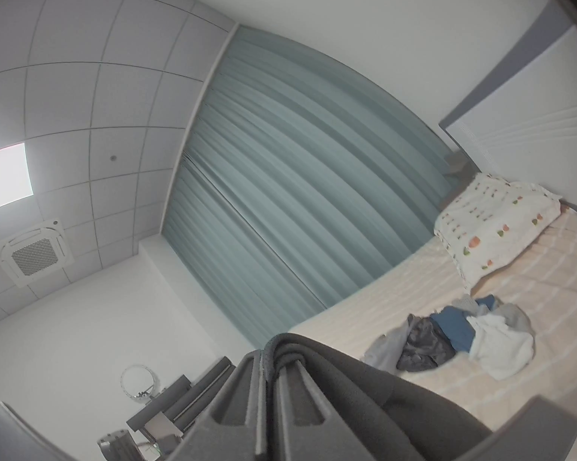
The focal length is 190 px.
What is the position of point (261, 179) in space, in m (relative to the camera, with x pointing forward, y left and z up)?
(1.858, 0.260, 0.496)

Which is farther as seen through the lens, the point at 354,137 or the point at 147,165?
the point at 147,165

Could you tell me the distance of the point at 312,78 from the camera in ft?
4.54

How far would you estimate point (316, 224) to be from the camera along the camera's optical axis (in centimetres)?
172.8

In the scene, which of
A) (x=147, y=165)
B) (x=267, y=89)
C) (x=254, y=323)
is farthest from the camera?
(x=254, y=323)

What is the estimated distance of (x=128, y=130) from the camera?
1442mm

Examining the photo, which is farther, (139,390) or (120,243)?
(120,243)

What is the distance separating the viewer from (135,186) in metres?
1.99

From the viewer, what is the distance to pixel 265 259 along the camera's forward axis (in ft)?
6.90

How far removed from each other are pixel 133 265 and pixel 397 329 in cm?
378.0

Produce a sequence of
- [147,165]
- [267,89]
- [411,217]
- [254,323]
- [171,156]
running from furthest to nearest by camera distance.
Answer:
[254,323] > [171,156] > [147,165] > [267,89] > [411,217]

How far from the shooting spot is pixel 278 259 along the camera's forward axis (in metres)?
2.03

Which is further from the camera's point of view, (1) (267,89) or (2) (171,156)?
(2) (171,156)

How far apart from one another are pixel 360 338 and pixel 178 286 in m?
2.81

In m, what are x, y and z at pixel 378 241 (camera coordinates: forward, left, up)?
(1.521, -0.729, -0.081)

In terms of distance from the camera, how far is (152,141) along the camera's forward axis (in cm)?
178.4

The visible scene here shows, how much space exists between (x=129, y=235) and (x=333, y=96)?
324.3 centimetres

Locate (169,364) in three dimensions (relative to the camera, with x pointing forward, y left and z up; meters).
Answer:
(2.082, 1.702, -1.945)

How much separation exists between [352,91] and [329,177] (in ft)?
2.29

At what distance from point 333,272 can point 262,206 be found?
0.94 m

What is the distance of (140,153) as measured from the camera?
1.75 meters

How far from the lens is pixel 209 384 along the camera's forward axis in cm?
199.6

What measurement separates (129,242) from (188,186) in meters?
1.49
